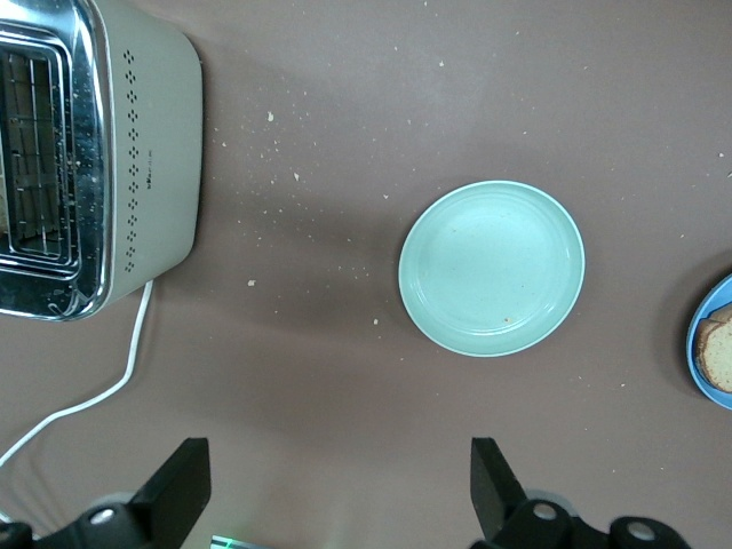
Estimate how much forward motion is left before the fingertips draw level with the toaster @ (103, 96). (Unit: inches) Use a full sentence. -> The remaining forward travel before the fingers are even with the toaster @ (103, 96) is 5.6 in.
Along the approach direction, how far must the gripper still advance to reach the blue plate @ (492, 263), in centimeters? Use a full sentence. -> The axial distance from the jaws to the blue plate @ (492, 263) is 33.4 cm.
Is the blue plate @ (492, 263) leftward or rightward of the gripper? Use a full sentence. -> Relative to the gripper, the blue plate @ (492, 263) is on the right.
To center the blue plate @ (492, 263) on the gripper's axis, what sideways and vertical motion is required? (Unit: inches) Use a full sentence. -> The gripper should go 5.7 in to the right and 2.0 in up.
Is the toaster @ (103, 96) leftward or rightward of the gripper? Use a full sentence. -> To grasp the toaster @ (103, 96), the jaws have to slide left.
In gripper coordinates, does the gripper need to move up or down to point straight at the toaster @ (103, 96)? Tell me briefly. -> It's up in the gripper's frame.
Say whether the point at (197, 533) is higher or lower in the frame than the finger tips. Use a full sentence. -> The point at (197, 533) is lower in the frame.
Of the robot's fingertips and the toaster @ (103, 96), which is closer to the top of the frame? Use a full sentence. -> The toaster @ (103, 96) is closer to the top edge than the robot's fingertips.
